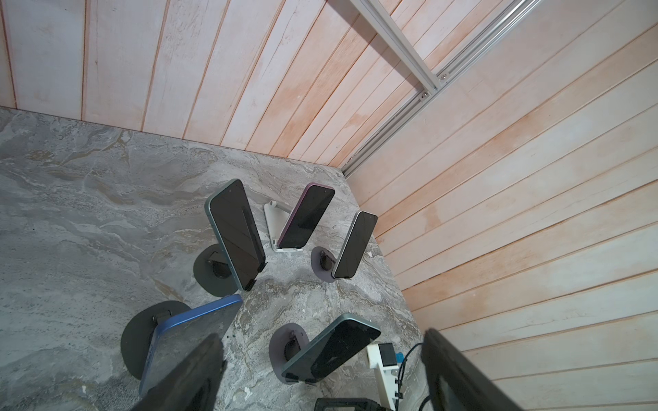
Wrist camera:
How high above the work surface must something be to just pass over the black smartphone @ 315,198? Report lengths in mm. Roughly 144 mm.
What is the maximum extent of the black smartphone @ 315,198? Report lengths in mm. Roughly 145 mm.
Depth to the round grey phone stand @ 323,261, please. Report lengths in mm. Roughly 551 mm.
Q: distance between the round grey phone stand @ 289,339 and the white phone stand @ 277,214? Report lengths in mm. Roughly 237 mm.
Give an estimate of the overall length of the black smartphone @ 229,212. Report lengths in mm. Roughly 152 mm.
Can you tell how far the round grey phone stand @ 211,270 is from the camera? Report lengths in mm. Roughly 375 mm.
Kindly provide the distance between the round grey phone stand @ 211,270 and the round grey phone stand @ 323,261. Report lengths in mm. Roughly 254 mm.
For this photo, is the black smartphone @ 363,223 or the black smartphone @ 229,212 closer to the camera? The black smartphone @ 229,212.
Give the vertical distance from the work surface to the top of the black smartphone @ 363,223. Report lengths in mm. Roughly 152 mm.
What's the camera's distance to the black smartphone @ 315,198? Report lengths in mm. Roughly 436 mm.
